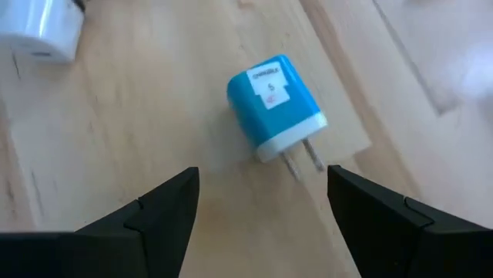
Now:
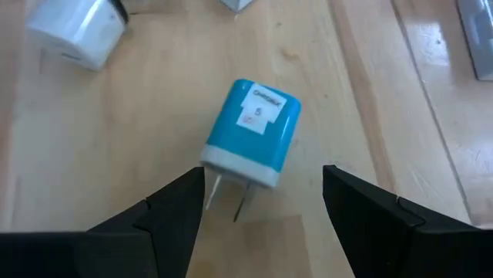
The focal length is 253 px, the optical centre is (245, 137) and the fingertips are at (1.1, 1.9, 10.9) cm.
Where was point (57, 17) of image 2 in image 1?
[16, 16]
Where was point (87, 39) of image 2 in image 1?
[52, 33]
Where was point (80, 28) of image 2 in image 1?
[42, 23]
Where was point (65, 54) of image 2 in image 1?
[33, 53]
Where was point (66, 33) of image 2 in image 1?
[31, 31]
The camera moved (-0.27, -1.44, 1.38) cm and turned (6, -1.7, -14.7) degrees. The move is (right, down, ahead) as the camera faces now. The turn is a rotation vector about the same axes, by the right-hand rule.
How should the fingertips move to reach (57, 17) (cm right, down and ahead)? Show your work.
Same point in image 1: (16, 16)
Lens distortion: small
With the camera's turn undone = (16, 16) rotated by (-6, 1.7, 14.7) degrees = (72, 1)
Shift in y = 1 − 17 = -16 px
Pixels from centre = 1 − 137 = -136 px
Depth = (focal length × move down − pixels from centre × move ahead) ÷ shift = (253 × (-1.44) − (-136) × 1.38) ÷ (-16) = (-364.32 − (-187.68)) ÷ (-16) = -176.64 ÷ (-16) = 11.0 cm
Right of the camera ≈ -8.3 cm
Down from the camera ≈ -5.3 cm
From the fingertips = (right, down, depth) − fingertips = (-8.3, -5.3, 11.0) − (1.1, 1.9, 10.9) = (-9.4, -7.2, 0.1) cm
Between the fingers? no
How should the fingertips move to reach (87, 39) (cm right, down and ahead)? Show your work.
Same point in image 1: (52, 33)
Lens distortion: small, but the parallax is too slight for a reliable depth
Depth ≈ 11.8 cm
Right of the camera = (x − centre x) × depth ÷ focal length = (87 − 245) × 11.8 ÷ 253 = -7.4 cm
Down from the camera = (y − centre y) × depth ÷ focal length = (39 − 137) × 11.8 ÷ 253 = -4.6 cm
From the fingertips = (right, down, depth) − fingertips = (-7.4, -4.6, 11.8) − (1.1, 1.9, 10.9) = (-8.5, -6.5, 0.9) cm
Between the fingers? no
